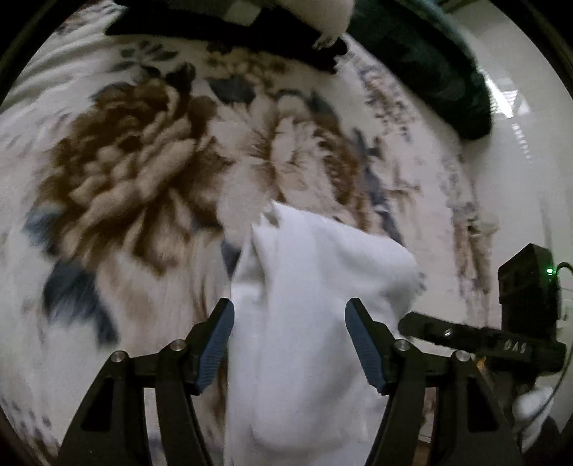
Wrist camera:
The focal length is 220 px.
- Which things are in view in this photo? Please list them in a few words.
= White cloth, floral fabric, gripper fingers, black mechanical part
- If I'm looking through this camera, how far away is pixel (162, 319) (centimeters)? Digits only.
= 11.1
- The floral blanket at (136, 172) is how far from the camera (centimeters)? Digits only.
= 11.5
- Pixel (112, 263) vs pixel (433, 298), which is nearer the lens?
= pixel (112, 263)
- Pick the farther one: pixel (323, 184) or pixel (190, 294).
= pixel (323, 184)
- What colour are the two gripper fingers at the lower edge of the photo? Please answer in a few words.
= Dark grey or black
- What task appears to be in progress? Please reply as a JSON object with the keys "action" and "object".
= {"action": "grasping or handling", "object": "white cloth"}
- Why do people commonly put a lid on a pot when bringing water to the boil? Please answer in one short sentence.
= A lid keeps heat in, so the water boils sooner.
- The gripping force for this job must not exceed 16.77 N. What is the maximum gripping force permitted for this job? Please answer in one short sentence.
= The maximum permitted gripping force is 16.77 N.
